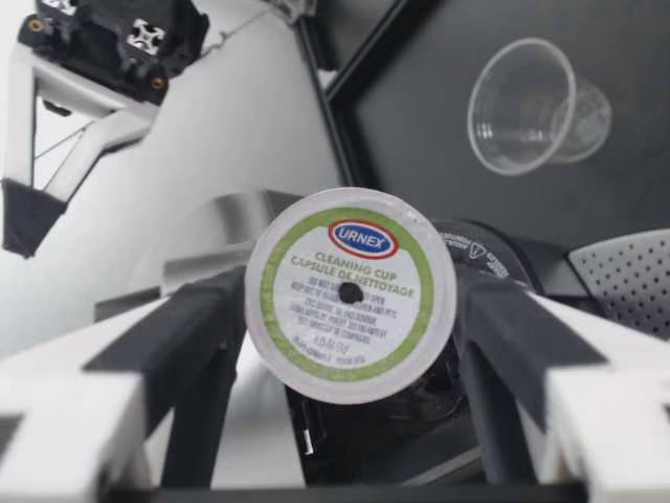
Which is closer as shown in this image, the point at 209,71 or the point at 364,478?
the point at 364,478

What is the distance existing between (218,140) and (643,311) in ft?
1.488

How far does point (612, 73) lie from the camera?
47.4cm

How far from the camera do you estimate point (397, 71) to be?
0.668 metres

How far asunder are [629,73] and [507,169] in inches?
4.18

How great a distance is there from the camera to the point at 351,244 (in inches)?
4.54

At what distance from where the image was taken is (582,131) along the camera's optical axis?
48.9 centimetres

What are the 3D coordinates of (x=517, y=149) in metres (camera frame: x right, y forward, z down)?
(0.122, 0.503, -0.075)

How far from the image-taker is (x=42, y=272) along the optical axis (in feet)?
1.836

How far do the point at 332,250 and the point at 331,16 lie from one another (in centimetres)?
69.9

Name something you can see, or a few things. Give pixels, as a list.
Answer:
- capsule [352, 297]

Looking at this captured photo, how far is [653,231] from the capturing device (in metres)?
0.425

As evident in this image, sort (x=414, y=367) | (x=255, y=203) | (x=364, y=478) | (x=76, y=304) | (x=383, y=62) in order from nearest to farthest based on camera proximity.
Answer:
(x=414, y=367), (x=364, y=478), (x=255, y=203), (x=76, y=304), (x=383, y=62)

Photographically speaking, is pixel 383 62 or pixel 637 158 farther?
pixel 383 62

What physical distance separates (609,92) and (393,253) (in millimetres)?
416

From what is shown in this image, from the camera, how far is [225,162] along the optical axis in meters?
0.693

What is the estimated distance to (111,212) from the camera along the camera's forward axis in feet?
2.008

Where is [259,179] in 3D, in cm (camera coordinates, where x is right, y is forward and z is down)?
(-10.1, 70.2, -7.2)
